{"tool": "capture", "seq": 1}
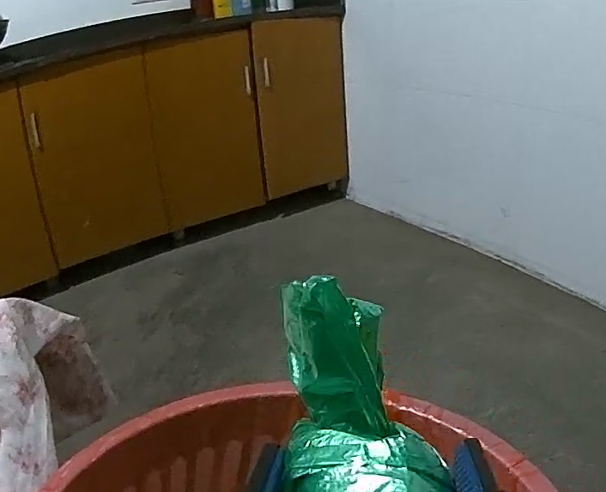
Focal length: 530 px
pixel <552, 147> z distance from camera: 4.2 feet
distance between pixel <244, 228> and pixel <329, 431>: 6.2 feet
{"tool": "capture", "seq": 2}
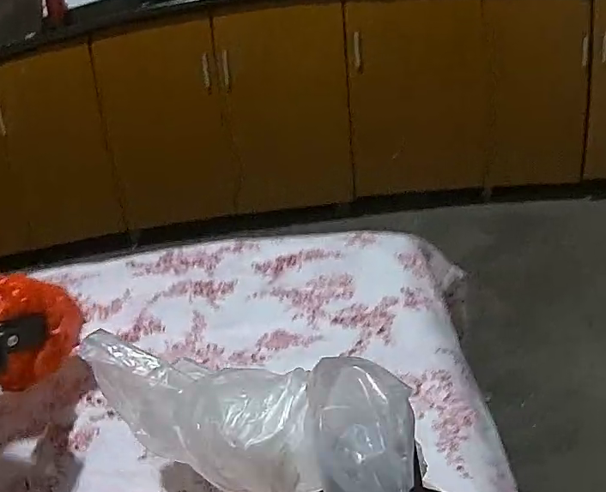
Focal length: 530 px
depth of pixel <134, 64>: 4.9 feet
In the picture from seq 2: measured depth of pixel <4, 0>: 5.8 feet
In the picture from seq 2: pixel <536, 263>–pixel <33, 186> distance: 5.2 feet
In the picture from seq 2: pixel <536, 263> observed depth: 4.5 feet
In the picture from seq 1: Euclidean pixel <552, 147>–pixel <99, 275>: 4.9 feet
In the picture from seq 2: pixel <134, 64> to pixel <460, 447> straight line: 5.0 feet
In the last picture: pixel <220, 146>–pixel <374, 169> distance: 1.6 feet
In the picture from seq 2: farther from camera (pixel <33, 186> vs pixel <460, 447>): pixel <33, 186>
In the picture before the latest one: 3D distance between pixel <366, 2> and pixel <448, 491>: 6.3 feet
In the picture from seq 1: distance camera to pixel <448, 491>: 0.3 feet
